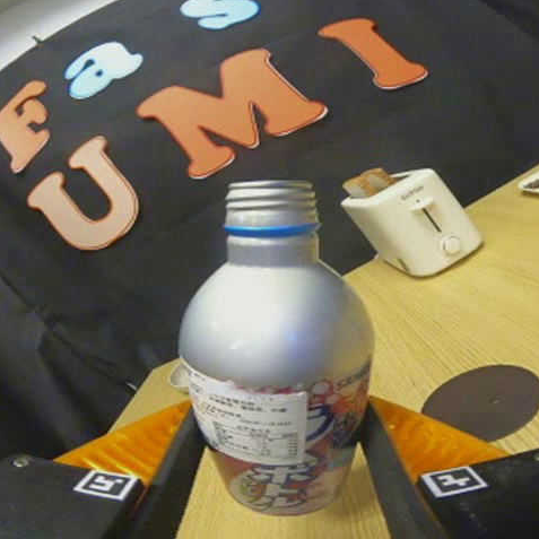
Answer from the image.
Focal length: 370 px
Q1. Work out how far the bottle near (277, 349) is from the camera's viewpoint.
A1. 9.3 cm

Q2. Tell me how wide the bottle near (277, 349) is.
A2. 5.7 cm

